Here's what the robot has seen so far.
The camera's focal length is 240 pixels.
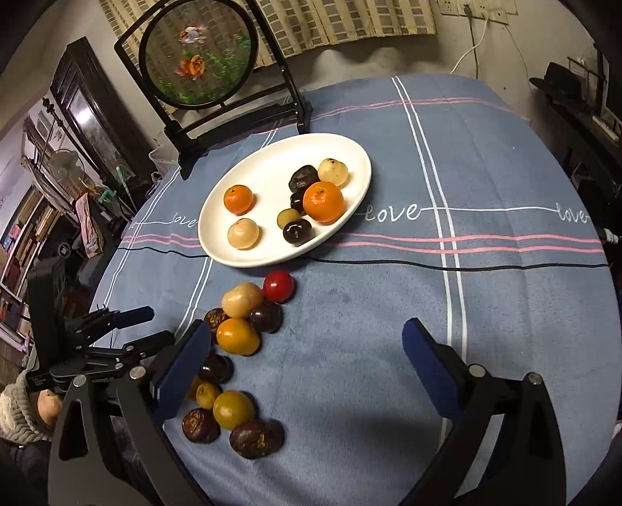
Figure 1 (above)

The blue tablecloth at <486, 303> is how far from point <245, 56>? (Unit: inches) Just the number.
22

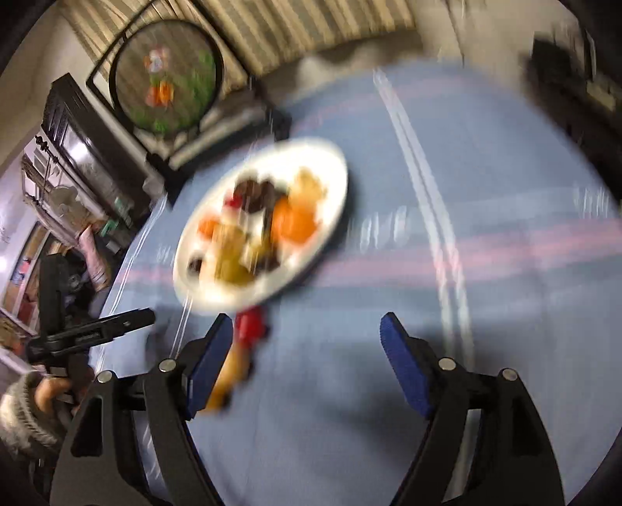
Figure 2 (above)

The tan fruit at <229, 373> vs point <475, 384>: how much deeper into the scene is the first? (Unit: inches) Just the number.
5

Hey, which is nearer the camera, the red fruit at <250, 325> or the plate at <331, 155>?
red fruit

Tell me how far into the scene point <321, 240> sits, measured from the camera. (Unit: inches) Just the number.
8

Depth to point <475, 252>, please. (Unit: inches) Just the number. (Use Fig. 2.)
6

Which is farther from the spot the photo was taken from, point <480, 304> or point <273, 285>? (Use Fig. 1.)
point <273, 285>

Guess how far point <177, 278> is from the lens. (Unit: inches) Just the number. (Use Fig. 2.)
11

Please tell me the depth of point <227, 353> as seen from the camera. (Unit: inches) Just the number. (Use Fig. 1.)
9

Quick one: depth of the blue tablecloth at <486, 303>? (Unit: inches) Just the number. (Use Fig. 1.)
6

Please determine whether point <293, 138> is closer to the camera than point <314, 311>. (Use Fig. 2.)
No

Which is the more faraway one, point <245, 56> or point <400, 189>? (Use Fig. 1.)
point <245, 56>

